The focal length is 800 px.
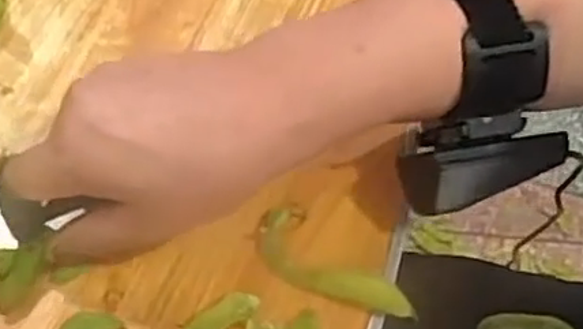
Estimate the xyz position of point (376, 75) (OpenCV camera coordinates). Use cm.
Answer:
(3.2, -3.4, 31.5)

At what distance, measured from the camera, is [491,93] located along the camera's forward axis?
0.336m

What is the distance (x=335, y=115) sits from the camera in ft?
1.042

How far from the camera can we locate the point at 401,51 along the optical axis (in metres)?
0.317

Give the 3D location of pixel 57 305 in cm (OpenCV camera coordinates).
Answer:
(-10.6, 6.4, 35.3)

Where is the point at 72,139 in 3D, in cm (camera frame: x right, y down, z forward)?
(-8.6, -1.0, 31.1)

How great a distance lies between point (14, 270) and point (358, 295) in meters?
0.156

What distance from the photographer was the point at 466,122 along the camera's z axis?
353 millimetres

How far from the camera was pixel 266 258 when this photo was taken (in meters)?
0.366

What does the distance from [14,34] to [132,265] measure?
0.156 m

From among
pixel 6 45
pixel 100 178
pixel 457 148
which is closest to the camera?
pixel 100 178

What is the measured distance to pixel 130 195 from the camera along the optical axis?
12.33 inches

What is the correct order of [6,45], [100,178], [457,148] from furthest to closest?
[6,45] → [457,148] → [100,178]

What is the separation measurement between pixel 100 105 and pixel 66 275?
3.54 inches

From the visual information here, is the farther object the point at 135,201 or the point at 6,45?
the point at 6,45

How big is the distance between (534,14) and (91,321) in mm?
225

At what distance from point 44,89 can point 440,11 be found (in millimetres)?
207

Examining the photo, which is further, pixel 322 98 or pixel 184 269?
pixel 184 269

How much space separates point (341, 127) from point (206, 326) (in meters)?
0.106

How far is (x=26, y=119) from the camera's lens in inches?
15.84

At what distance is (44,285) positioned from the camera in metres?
0.356

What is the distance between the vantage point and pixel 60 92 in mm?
412

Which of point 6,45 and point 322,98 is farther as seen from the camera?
point 6,45
